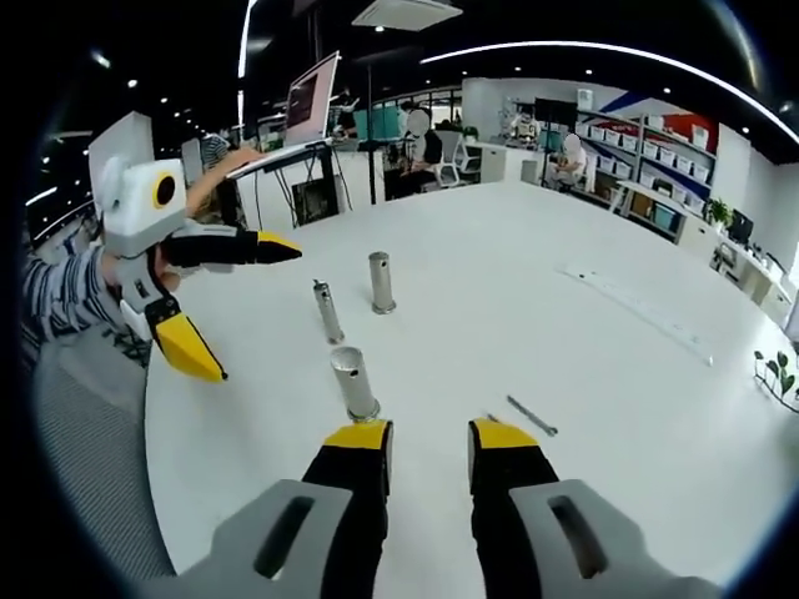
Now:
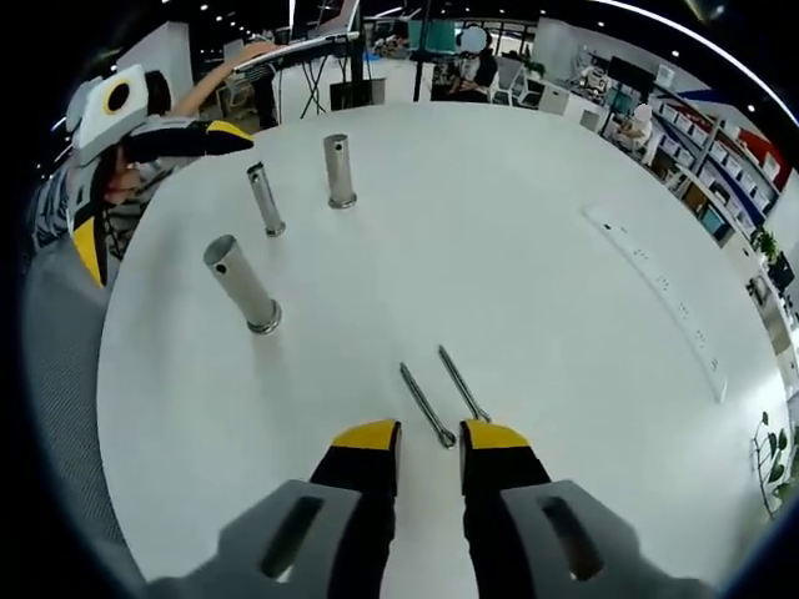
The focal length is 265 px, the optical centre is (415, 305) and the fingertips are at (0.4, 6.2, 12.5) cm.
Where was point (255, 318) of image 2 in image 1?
[362, 412]
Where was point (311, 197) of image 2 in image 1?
[354, 306]
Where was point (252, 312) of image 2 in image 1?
[360, 407]
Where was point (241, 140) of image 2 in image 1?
[292, 251]
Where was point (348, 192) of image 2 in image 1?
[390, 300]
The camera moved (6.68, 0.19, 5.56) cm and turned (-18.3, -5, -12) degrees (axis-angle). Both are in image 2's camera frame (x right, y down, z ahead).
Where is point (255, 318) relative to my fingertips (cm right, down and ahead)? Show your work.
In image 1: (362, 412)
Lens distortion: too large to triangulate
Depth ≈ 13.9 cm
Right of the camera ≈ -9.7 cm
Down from the camera ≈ 0.8 cm
Offset = (right, down, depth) − fingertips = (-9.7, 0.8, 13.9) − (0.4, 6.2, 12.5) = (-10.1, -5.4, 1.4) cm
Would closing now pinch that exact spot? no
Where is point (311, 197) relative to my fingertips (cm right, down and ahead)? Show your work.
In image 1: (354, 306)
Lens distortion: too large to triangulate
Depth ≈ 22.7 cm
Right of the camera ≈ -10.1 cm
Down from the camera ≈ -10.4 cm
Offset = (right, down, depth) − fingertips = (-10.1, -10.4, 22.7) − (0.4, 6.2, 12.5) = (-10.5, -16.6, 10.2) cm
Would closing now pinch that exact spot? no
